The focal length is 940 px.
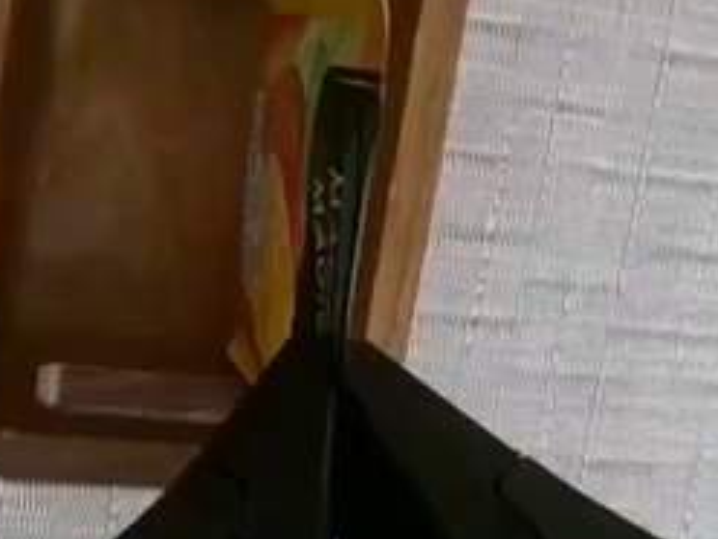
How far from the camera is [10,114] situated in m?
0.170

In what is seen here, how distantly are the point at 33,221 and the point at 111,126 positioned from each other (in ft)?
0.079

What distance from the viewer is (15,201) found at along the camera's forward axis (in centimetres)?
17.3

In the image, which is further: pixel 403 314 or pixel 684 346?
pixel 684 346

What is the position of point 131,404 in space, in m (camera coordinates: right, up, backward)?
(-0.036, -0.021, -0.147)

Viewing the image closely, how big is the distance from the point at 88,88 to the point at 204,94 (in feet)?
0.074

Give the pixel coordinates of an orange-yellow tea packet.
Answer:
(279, 186)

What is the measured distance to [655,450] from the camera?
23.9 centimetres

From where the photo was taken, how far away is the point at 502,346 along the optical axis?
0.221 meters

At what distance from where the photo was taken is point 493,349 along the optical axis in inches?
8.67

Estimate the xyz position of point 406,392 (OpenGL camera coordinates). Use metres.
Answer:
(0.004, -0.012, -0.091)

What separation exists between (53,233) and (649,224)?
0.443ft

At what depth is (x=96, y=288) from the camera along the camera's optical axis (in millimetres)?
182

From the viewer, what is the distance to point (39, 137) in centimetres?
17.3

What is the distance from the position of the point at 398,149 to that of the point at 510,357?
3.30 inches

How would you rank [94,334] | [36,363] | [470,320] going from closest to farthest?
[36,363] → [94,334] → [470,320]

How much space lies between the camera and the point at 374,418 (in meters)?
0.084

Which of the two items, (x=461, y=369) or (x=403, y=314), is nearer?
(x=403, y=314)
